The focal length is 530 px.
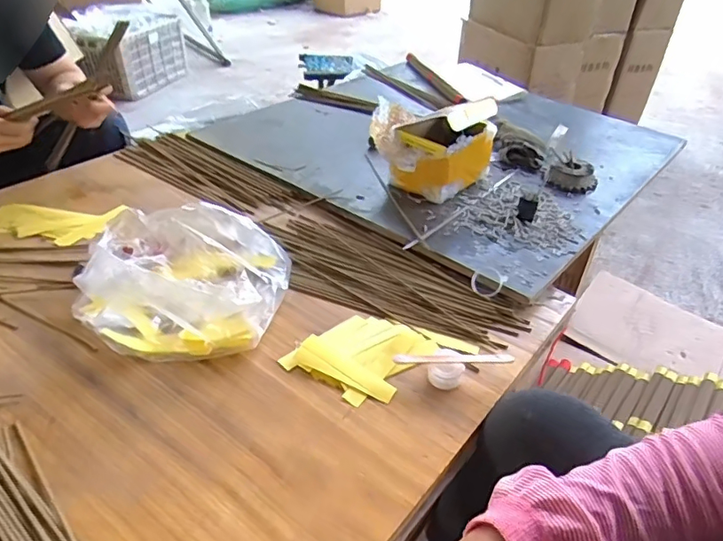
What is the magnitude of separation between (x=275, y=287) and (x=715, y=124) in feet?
8.14

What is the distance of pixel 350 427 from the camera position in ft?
1.62

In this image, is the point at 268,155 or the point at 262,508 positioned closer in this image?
the point at 262,508

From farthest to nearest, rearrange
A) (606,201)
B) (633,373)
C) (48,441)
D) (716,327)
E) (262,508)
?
(716,327)
(633,373)
(606,201)
(48,441)
(262,508)

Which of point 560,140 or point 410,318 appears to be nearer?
point 410,318

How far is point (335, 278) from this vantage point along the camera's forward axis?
2.182 feet

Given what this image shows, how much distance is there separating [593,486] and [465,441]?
188 millimetres

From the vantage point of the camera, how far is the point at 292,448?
47.6 cm

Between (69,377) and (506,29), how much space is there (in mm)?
1857

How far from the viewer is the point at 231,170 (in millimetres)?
877

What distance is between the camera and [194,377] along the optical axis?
54.1 cm

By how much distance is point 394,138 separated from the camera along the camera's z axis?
793mm

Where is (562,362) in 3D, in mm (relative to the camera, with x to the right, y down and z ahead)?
(426, 194, 1094)

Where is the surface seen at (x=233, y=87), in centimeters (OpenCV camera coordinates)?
(-58.7, -84.5, 249.9)

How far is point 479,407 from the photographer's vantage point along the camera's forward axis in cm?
51.6

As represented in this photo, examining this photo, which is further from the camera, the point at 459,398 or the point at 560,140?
the point at 560,140

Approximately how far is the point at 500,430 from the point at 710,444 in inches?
7.53

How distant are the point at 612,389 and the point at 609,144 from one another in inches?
18.49

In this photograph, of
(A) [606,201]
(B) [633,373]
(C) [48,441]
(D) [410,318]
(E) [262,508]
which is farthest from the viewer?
(B) [633,373]

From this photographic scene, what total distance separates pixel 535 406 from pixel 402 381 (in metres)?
0.13

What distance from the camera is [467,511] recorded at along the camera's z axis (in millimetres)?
640

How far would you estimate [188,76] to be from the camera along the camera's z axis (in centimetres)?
248.9

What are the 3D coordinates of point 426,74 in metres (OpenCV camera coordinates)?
(0.154, -0.465, 1.256)
